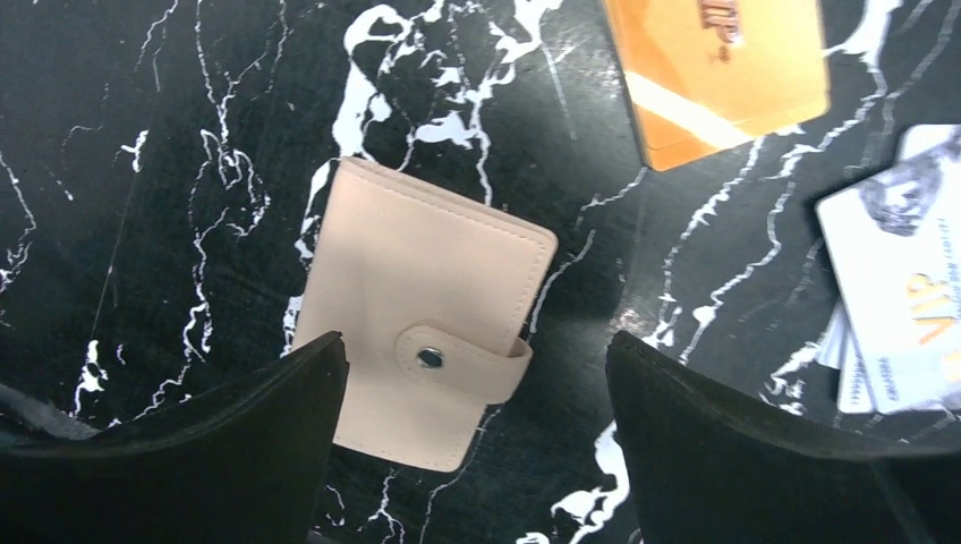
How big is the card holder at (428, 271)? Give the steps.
Physical size ≈ 8.4 cm
Edge pixels: (304, 290), (532, 352)
Size in pixels = sqrt((532 - 304)^2 + (352 - 290)^2) = 236 px
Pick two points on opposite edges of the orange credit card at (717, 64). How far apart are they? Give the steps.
Physical size ≈ 5.6 cm
Edge pixels: (627, 87), (821, 38)
Size in pixels = sqrt((821 - 627)^2 + (87 - 38)^2) = 200 px
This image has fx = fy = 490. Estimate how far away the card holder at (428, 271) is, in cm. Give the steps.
Depth = focal length * physical size / size in pixels = 490 * 8.4 / 236 = 17.4 cm
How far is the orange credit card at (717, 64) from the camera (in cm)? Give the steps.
Depth = focal length * physical size / size in pixels = 490 * 5.6 / 200 = 13.7 cm
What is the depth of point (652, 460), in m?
0.111
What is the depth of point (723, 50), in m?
0.145
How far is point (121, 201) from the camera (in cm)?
18.4
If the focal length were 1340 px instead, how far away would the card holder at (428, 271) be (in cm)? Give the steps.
Depth = focal length * physical size / size in pixels = 1340 * 8.4 / 236 = 47.7 cm
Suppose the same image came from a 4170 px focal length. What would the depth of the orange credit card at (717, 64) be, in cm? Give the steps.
Depth = focal length * physical size / size in pixels = 4170 * 5.6 / 200 = 116.8 cm
